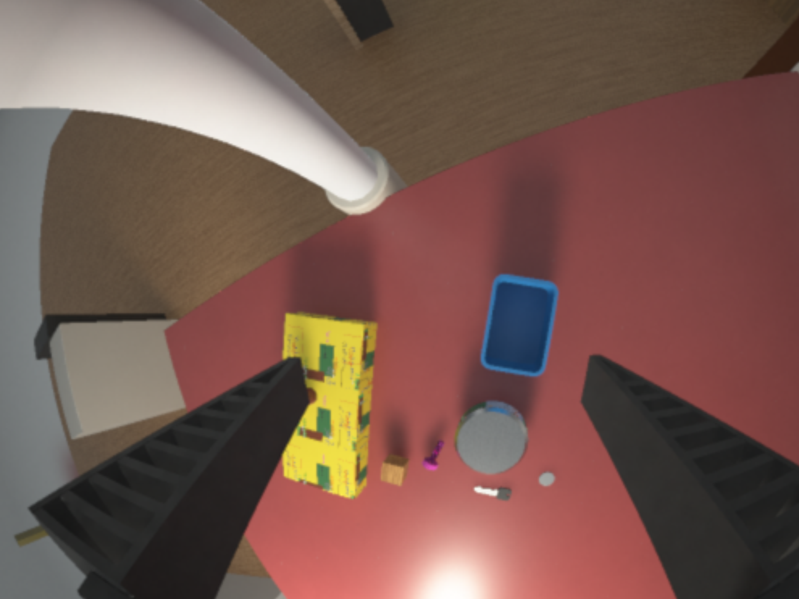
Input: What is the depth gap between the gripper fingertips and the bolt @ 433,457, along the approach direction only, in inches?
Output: approximately 9.0 in
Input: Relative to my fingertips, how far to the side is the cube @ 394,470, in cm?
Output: left: 6.0 cm
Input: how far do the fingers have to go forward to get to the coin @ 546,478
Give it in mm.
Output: approximately 208 mm
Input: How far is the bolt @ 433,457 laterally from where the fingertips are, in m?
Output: left: 0.013 m
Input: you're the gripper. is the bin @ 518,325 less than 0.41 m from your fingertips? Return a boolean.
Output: true
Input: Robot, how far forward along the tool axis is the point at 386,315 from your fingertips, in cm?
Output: approximately 30.7 cm
